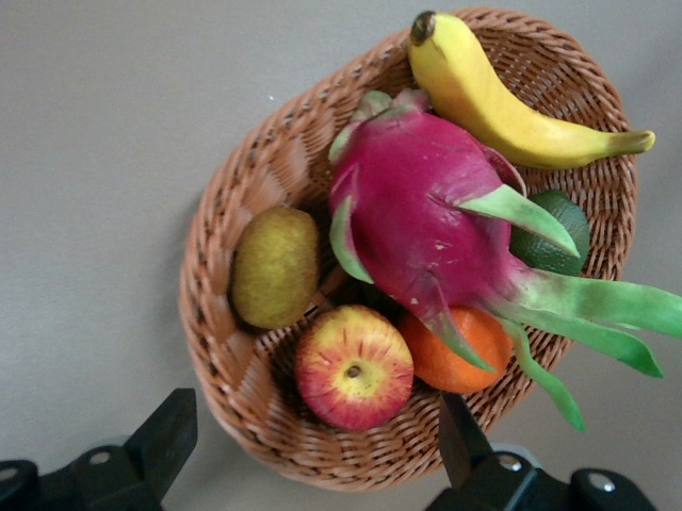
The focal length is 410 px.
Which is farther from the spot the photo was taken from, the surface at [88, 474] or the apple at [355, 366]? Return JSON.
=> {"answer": "apple at [355, 366]"}
